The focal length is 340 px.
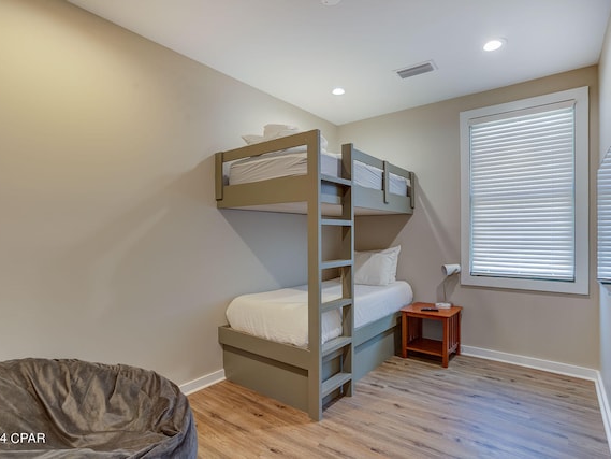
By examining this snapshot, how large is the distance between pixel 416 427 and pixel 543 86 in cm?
310

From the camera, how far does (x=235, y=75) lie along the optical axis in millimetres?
3039

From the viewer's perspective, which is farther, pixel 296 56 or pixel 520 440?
pixel 296 56

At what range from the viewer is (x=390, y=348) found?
11.0 feet

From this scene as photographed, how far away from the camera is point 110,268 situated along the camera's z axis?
2.28 m

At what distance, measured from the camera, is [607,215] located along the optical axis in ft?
5.08

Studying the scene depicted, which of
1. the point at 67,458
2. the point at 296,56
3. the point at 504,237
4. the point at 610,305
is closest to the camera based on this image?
the point at 67,458

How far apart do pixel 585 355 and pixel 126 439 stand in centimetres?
350

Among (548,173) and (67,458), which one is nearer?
(67,458)

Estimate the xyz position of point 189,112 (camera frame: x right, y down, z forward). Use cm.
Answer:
(-94, -95, 275)

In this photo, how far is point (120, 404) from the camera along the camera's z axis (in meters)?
1.70

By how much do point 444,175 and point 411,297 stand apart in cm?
137

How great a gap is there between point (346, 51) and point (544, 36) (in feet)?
4.68

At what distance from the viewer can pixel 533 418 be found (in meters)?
2.22

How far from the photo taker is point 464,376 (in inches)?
114

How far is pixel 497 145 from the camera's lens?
3.28 m

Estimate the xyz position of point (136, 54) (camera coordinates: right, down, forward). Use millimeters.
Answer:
(-1209, -1258, 2433)

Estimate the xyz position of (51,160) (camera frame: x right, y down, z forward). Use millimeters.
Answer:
(-1532, -414, 2049)

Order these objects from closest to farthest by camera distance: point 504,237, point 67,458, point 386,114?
point 67,458 → point 504,237 → point 386,114

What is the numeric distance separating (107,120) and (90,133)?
150 millimetres

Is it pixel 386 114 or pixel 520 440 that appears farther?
pixel 386 114

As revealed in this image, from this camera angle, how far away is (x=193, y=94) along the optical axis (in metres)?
2.78

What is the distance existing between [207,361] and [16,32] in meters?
2.53
